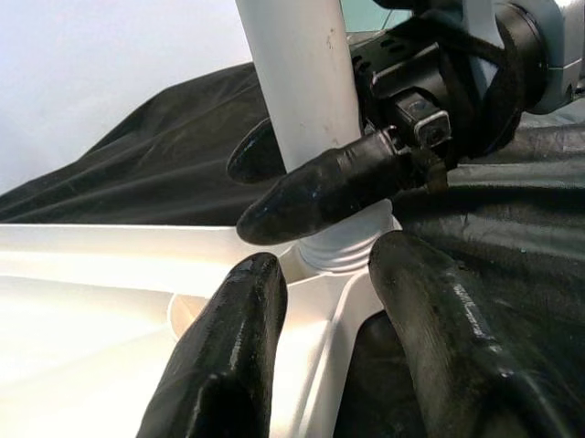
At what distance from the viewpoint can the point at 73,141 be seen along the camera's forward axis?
1.747ft

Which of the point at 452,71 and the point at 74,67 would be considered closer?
the point at 452,71

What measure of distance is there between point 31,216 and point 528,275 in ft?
1.431

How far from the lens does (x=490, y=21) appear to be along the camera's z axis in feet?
0.412

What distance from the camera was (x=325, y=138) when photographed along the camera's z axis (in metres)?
0.140

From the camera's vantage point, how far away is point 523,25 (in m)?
0.132

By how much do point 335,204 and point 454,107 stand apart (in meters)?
0.060

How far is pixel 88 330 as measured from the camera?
226 millimetres

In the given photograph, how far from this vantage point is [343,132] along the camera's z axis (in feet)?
0.461

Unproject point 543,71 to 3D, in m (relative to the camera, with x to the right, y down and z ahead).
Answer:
(0.093, -0.056, 0.139)

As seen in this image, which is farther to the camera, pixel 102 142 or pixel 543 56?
pixel 102 142

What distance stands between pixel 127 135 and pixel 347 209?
452 mm

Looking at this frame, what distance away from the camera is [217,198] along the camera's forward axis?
0.311 meters

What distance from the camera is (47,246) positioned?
280 mm

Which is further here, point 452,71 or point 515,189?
point 515,189

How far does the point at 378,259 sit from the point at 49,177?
47.1 cm

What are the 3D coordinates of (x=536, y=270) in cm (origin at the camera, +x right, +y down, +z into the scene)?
(12.1, 2.6, 18.7)

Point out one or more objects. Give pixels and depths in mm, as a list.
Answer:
- leg [297, 82]: 132 mm
